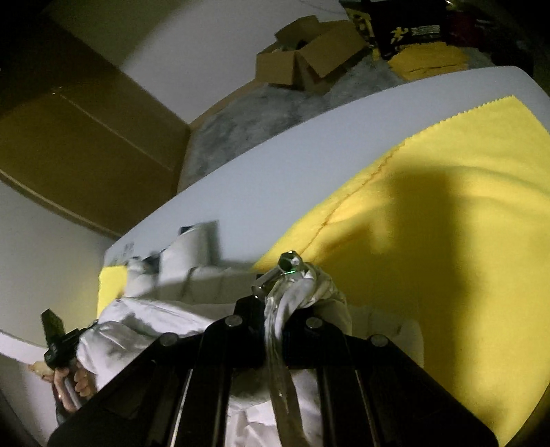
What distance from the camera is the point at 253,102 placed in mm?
1149

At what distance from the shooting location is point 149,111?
1103 mm

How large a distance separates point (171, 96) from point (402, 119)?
162.2cm

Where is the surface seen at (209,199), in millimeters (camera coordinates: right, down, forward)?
(-97, -43, 311)

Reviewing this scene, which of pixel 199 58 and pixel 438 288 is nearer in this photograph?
pixel 438 288

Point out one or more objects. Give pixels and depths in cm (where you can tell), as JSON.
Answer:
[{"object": "large brown box", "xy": [86, 137]}, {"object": "white table", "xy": [258, 178], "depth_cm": 27.4}, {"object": "yellow cloth", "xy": [447, 240], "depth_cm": 13.0}, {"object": "floor stand cardboard boxes", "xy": [309, 55], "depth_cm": 69.4}, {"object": "white garment", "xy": [155, 309]}]

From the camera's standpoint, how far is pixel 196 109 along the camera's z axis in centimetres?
138.6

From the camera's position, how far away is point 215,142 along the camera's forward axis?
3.883 ft

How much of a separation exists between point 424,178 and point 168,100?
170.9 cm

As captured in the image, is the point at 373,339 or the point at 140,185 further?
the point at 140,185

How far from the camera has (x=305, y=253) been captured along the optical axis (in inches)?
7.47

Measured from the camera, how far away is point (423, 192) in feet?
0.51

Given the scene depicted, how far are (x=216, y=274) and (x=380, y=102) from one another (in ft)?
0.98

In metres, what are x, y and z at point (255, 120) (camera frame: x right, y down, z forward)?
(-0.096, -0.581, 1.047)

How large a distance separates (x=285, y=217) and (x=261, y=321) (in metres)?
0.15

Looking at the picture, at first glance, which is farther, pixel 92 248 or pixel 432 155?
pixel 92 248

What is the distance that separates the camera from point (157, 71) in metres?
1.00

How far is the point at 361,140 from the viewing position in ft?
0.70
